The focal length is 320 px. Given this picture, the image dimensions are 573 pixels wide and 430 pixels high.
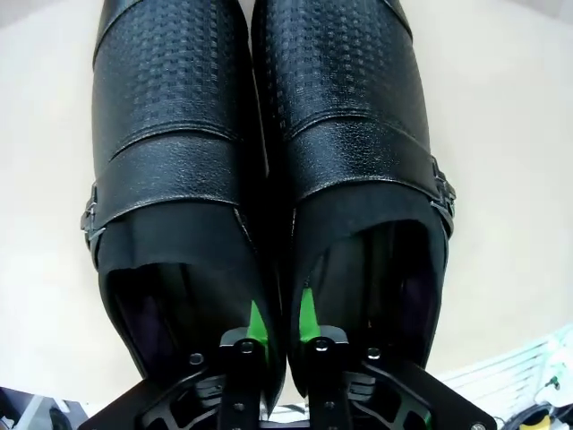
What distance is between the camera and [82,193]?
0.576ft

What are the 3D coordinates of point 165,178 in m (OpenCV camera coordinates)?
(-0.040, -0.014, 0.101)

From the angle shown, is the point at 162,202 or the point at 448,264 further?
the point at 448,264

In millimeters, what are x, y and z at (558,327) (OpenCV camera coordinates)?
(303, 120, 255)

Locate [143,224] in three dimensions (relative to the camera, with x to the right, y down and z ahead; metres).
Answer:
(-0.045, 0.001, 0.096)

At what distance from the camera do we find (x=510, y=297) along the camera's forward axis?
230 mm

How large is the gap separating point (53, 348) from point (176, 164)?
224 millimetres

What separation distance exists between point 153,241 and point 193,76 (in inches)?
2.54

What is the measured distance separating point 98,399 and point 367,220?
27.4cm

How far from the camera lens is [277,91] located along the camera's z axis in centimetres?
12.5

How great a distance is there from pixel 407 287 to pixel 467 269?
0.119 m

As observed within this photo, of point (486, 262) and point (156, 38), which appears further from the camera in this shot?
point (486, 262)

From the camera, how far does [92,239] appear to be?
104mm

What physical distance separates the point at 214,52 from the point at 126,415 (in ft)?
0.441

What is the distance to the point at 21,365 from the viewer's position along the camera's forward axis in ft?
0.681

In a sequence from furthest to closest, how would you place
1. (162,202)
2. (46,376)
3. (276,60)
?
1. (46,376)
2. (276,60)
3. (162,202)

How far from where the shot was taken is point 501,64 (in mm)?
175

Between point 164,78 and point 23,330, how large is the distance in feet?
0.805

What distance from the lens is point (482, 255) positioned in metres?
0.214

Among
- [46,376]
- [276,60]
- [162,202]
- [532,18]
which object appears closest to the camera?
[162,202]

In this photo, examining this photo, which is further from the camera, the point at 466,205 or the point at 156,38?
the point at 466,205

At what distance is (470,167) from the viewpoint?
0.637 feet

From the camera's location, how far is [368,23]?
0.394ft
